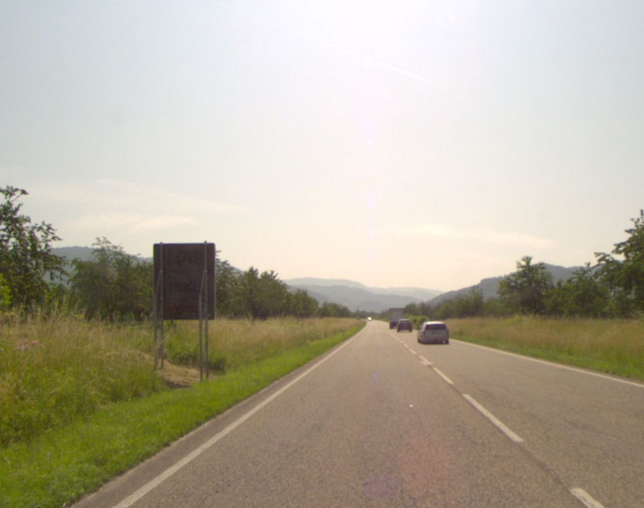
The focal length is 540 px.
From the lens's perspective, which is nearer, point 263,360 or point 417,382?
point 417,382

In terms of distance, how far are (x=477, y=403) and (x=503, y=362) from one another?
925cm

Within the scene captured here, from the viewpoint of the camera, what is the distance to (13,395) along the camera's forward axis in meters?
8.47

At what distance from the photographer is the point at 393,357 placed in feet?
73.4

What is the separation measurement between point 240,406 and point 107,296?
6824cm

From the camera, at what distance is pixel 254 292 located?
193ft

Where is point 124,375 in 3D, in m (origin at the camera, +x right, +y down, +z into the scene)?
(-3.85, 2.44, 10.80)

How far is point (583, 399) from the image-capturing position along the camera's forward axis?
31.5ft

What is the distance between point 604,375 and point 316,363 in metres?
11.0

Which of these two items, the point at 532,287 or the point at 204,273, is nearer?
the point at 204,273

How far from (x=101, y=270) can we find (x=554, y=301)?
57.6 meters

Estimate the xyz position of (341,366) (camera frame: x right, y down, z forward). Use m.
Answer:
(0.77, 4.13, 19.12)

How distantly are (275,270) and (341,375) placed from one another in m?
57.0

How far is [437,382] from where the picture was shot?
1292cm

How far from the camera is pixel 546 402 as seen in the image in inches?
367

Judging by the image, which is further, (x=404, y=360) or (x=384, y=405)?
(x=404, y=360)

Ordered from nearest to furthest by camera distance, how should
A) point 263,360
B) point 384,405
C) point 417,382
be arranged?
point 384,405 → point 417,382 → point 263,360

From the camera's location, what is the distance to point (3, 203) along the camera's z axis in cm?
2762

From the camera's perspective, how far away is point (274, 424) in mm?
8755

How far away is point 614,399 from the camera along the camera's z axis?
948 centimetres

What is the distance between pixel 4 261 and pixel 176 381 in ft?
52.6

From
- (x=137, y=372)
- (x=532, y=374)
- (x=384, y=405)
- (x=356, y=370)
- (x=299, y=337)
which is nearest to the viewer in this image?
(x=384, y=405)

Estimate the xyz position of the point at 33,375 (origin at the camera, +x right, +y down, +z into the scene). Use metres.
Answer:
(-4.56, 2.00, 8.92)
